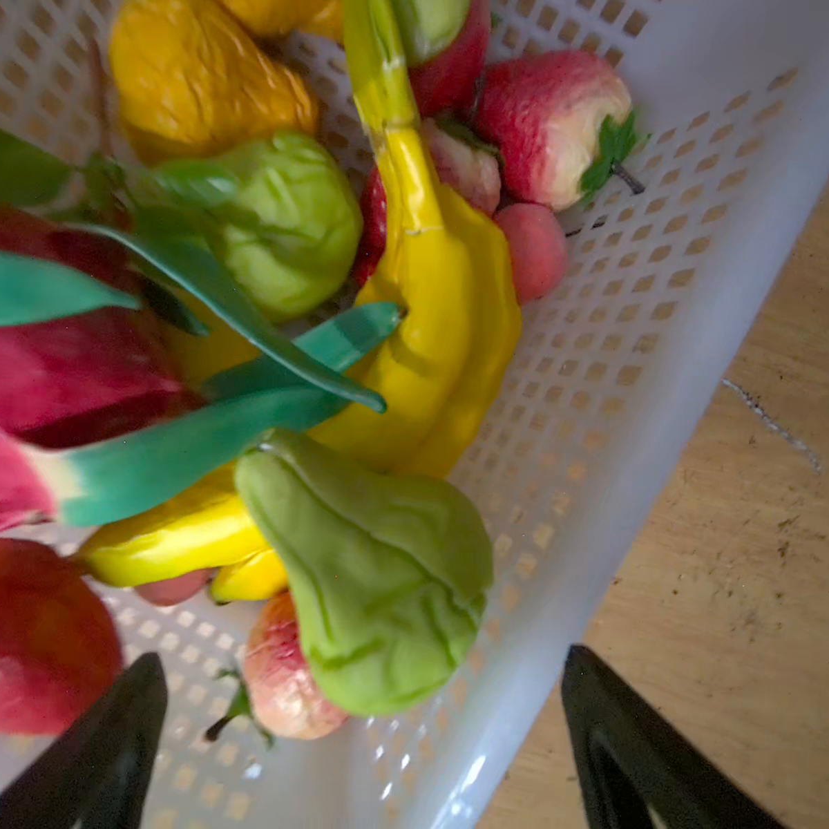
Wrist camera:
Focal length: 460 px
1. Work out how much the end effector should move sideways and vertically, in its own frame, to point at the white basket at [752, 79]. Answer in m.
right 0.126 metres / up 0.109 metres
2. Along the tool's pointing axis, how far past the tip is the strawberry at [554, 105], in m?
0.139 metres
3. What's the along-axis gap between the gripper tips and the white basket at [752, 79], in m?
0.112 metres
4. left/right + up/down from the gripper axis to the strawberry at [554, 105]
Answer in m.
right 0.074 metres / up 0.105 metres
